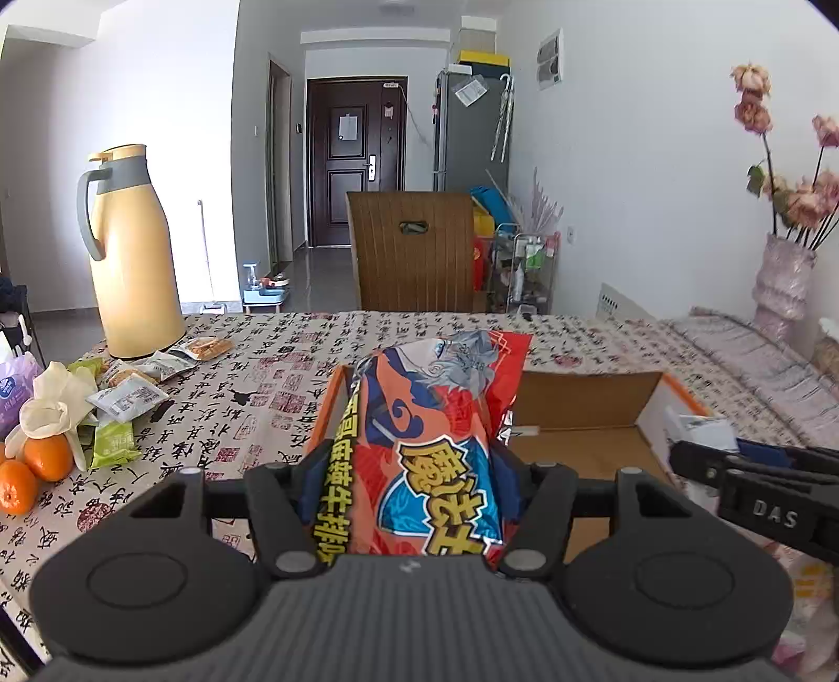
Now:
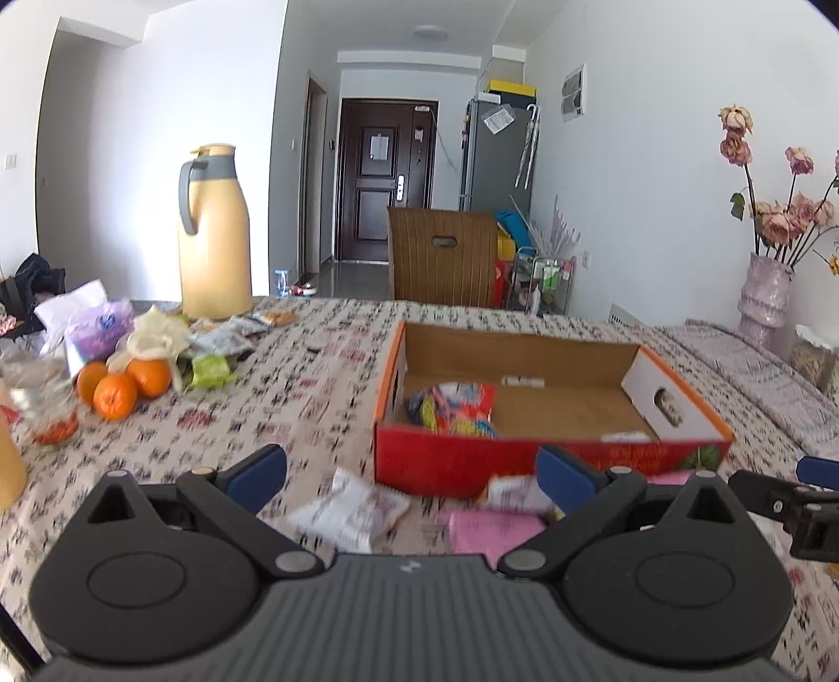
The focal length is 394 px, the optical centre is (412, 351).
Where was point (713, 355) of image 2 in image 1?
[732, 356]
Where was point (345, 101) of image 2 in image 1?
[310, 82]
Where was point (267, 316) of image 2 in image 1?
[194, 347]
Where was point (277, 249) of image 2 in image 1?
[244, 241]
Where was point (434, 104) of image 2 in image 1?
[403, 79]
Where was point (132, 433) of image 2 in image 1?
[36, 534]
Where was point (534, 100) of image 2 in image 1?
[507, 69]
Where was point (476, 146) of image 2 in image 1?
[448, 120]
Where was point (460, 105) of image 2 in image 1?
[430, 79]
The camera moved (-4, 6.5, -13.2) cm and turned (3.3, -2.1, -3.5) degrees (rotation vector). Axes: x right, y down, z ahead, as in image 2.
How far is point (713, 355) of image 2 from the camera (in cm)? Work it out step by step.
Same point in image 1: (732, 356)
Lens distortion: too large to triangulate
Depth by eye ~ 61.4 cm
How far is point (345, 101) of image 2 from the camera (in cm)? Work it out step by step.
Same point in image 1: (310, 82)
Lens distortion: too large to triangulate
Depth by eye ~ 403.9 cm
